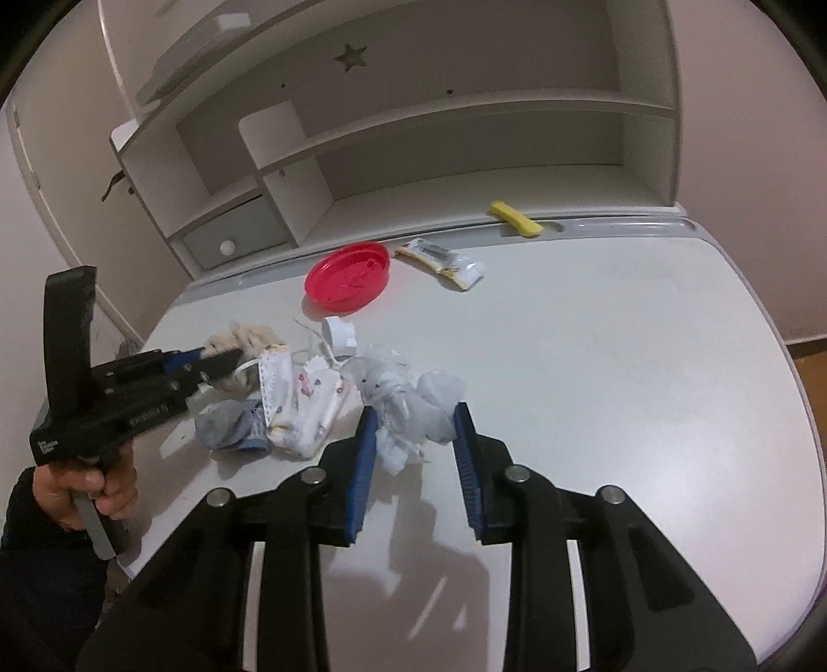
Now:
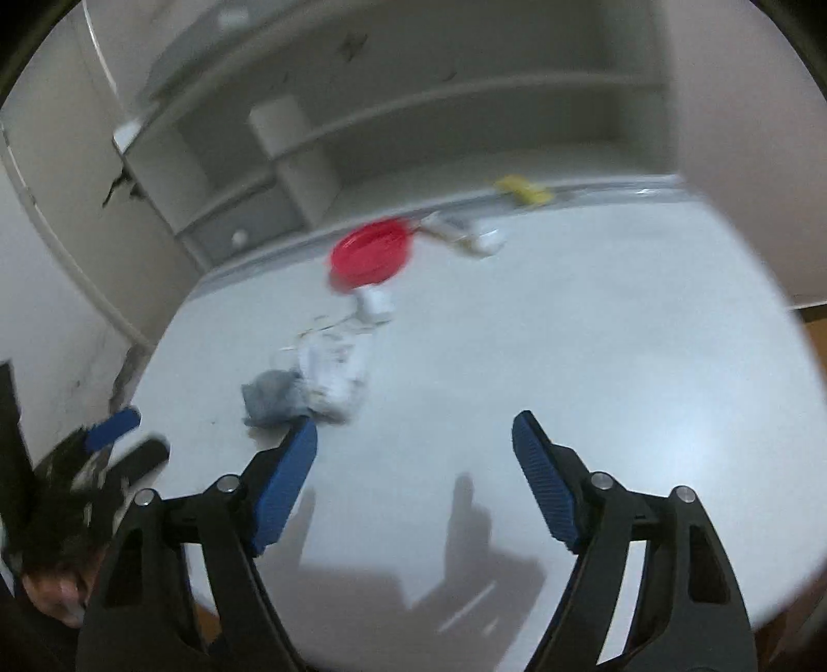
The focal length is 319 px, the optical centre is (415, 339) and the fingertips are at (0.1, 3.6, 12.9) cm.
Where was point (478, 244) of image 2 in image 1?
[457, 276]
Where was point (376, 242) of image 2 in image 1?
[353, 267]
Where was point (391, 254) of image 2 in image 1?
[366, 281]
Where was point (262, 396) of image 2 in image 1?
[213, 427]
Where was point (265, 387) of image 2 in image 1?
[217, 418]
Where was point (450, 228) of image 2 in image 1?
[430, 258]
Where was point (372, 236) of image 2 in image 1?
[349, 261]
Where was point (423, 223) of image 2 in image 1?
[403, 248]
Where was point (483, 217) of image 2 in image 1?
[466, 247]
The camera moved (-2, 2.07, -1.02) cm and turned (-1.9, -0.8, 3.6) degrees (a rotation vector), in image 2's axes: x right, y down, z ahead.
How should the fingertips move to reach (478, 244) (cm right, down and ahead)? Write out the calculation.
In image 1: (457, 276)
Lens distortion: too large to triangulate
Depth by eye ≈ 26.1 cm
Right of the camera ≈ 5.4 cm
Down from the camera ≈ -8.1 cm
From the fingertips = (right, down, depth) - fingertips = (5.4, -8.1, 26.1) - (0.1, 3.6, 12.9) = (5.3, -11.7, 13.2) cm
Between the fingers? no
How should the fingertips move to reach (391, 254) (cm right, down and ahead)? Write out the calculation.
In image 1: (366, 281)
Lens distortion: small
Without the rotation = (366, 281) rotated by (1.9, 0.8, -3.6) degrees = (366, 273)
Parallax in x = 366 - 391 = -25 px
Pixels from centre = 366 - 415 = -49 px
Depth = (focal length · move right - pixels from centre · move ahead) / parallax = (319 · (-2) - (-49) · (-1.02)) / (-25) = (-638 - 49.98) / (-25) = -687.98 / (-25) = 27.5 cm
Right of the camera ≈ -2.2 cm
Down from the camera ≈ -7.5 cm
From the fingertips = (right, down, depth) - fingertips = (-2.2, -7.5, 27.5) - (0.1, 3.6, 12.9) = (-2.3, -11.1, 14.6) cm
Between the fingers? no
